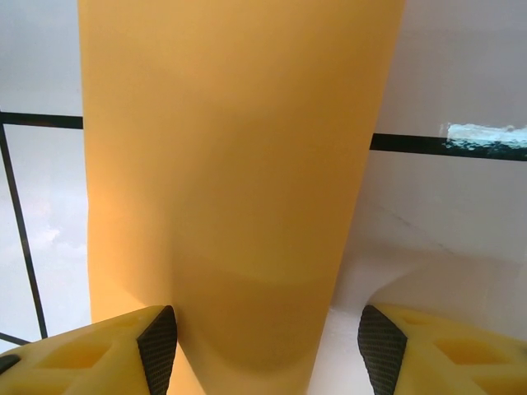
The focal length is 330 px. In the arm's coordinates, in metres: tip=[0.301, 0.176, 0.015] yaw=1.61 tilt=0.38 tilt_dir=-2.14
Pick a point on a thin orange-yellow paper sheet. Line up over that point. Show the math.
Thin orange-yellow paper sheet: at (231, 109)
Spot straight below the gripper: (274, 313)
Offset right in the image ≈ -0.010 m
Offset up in the image ≈ 0.059 m
Image right, in the arm's axes = (cos(yaw), sin(yaw)) = (cos(1.61), sin(1.61)) = (-0.039, 0.999)
Image up, in the arm's axes = (-sin(yaw), cos(yaw)) = (-0.999, -0.039)
Move = offset right × image right + offset up × image up = -0.010 × (-0.039, 0.999) + 0.059 × (-0.999, -0.039) = (-0.059, -0.012) m
Target = tip + move = (0.301, 0.176) + (-0.059, -0.012) = (0.242, 0.164) m
Distance to move = √((-0.059)² + (-0.012)²) = 0.060 m
Lined up already (within 0.02 m)? 0.060 ≥ 0.02, so no
